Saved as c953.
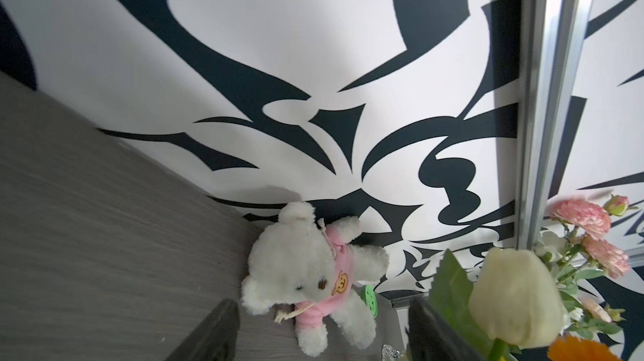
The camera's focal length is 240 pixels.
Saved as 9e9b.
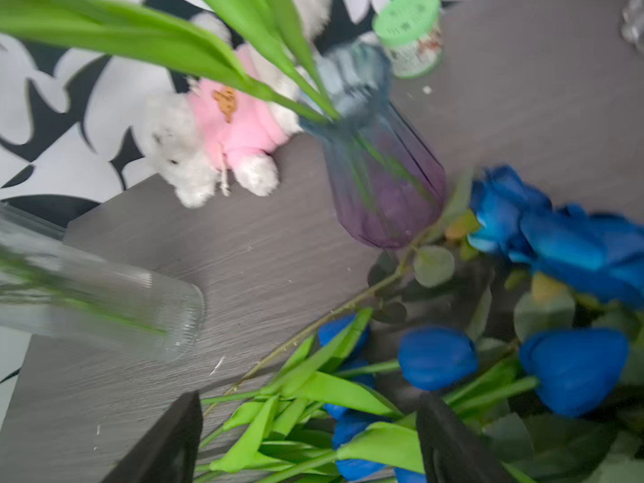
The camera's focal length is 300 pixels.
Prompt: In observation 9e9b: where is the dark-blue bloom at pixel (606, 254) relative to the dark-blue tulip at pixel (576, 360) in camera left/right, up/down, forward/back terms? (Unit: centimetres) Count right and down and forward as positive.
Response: (2.0, -4.5, 0.7)

